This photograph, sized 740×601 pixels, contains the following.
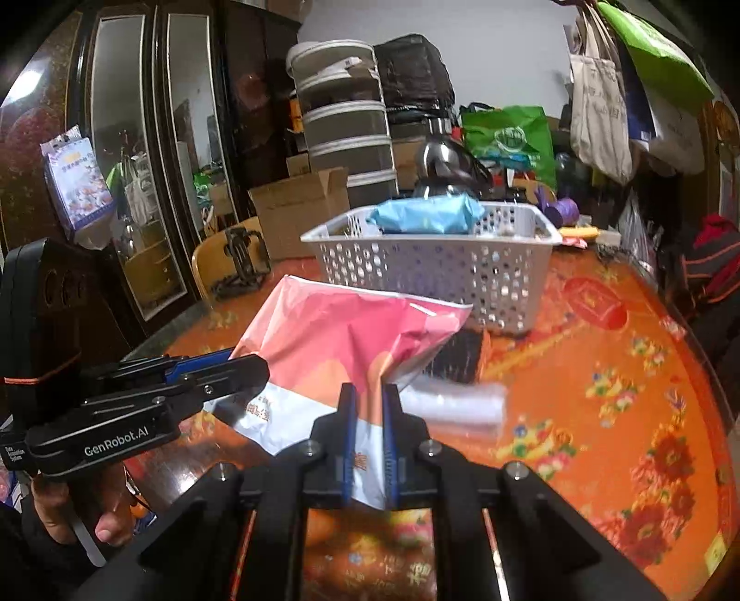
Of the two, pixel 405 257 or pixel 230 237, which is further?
pixel 230 237

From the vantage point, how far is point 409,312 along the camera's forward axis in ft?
0.442

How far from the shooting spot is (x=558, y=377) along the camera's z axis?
23.9 centimetres

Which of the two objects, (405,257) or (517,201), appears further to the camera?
(517,201)

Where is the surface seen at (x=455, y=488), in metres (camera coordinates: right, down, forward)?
(0.022, 0.043, 0.060)

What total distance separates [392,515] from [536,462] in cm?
11.8

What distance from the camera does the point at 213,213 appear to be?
5.364 ft

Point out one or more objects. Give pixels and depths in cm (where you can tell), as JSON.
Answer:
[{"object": "white perforated basket", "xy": [440, 273], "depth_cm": 28.6}, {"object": "blue packet", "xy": [426, 213], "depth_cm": 32.0}, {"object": "clear bag", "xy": [458, 407]}, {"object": "round table", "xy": [611, 384]}]

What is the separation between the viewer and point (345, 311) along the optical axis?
0.500 ft

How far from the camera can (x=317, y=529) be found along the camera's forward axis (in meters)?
0.161

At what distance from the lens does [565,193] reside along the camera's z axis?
86.9cm

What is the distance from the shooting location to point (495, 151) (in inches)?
35.09

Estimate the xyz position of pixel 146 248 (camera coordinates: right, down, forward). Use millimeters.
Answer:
(-961, -302, 942)

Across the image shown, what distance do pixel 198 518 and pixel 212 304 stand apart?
0.571m

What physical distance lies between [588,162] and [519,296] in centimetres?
74.0

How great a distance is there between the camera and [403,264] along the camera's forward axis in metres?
0.295

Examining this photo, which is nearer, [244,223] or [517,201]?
[517,201]

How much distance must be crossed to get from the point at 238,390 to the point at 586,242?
0.713 meters
